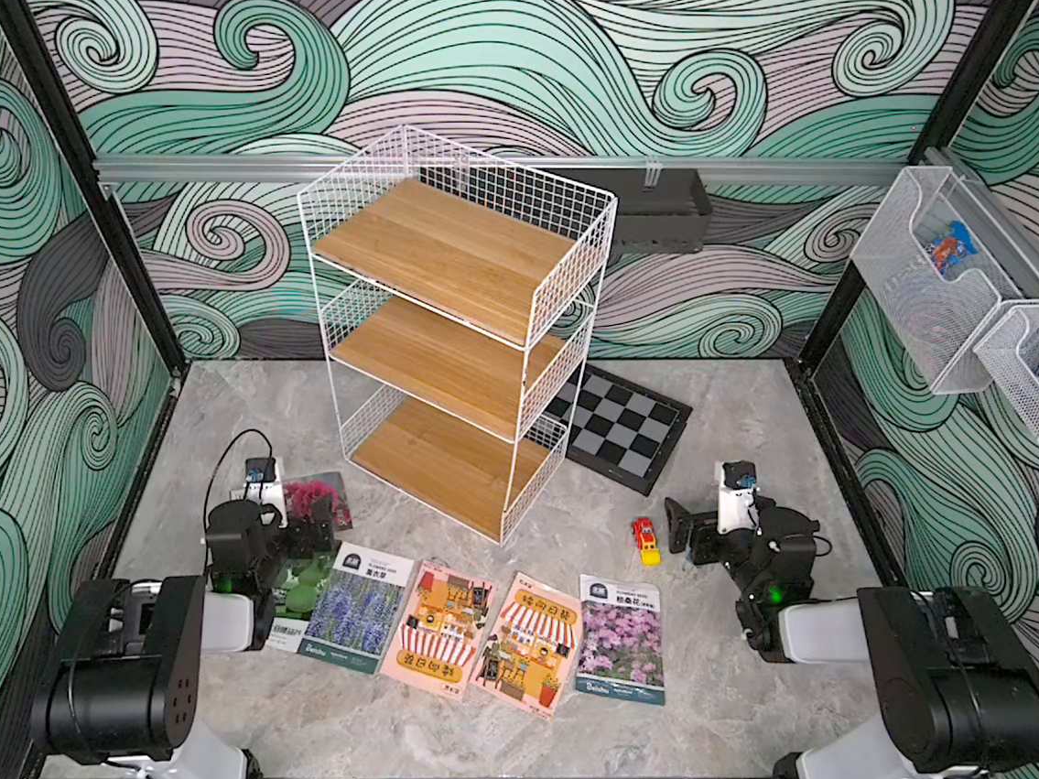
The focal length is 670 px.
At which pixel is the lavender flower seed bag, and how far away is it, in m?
(354, 612), 0.925 m
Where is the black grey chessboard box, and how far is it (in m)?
(626, 434), 1.094 m
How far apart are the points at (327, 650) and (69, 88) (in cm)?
83.5
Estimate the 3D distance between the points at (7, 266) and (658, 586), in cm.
95.5
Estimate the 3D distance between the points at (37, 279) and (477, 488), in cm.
67.7
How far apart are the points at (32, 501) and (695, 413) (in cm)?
100.9
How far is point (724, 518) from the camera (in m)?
0.837
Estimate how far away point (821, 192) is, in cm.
102.2
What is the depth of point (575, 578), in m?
0.957
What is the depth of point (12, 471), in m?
0.831
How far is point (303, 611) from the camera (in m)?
0.925
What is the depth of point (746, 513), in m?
0.818
